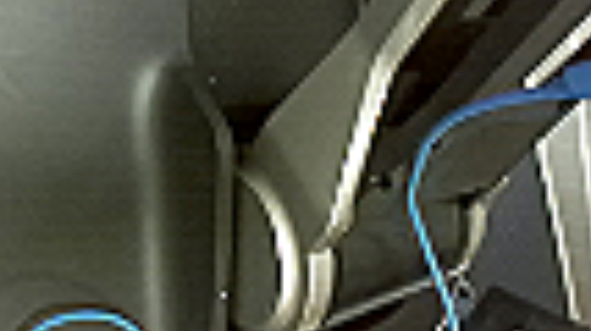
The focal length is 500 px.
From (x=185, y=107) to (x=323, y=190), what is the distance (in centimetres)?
9.9

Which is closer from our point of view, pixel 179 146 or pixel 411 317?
pixel 179 146

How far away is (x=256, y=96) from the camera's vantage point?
376mm

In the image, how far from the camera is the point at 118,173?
0.286m

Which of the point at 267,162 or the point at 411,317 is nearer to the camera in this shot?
the point at 267,162

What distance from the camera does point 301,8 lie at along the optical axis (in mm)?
401

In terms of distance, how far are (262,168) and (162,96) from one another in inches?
2.87

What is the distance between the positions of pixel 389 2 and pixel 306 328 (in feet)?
0.594

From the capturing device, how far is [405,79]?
0.235 m

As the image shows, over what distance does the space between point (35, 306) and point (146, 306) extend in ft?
0.216

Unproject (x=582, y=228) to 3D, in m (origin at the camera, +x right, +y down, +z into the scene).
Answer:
(0.838, 0.188, 1.493)

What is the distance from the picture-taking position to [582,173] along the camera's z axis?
4.394 feet

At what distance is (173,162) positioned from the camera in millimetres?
293

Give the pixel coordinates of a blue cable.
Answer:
(417, 217)

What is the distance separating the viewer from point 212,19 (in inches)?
13.73

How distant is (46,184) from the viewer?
0.262m

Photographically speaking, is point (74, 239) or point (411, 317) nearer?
point (74, 239)

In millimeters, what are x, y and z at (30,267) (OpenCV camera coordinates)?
(-146, 56, 260)
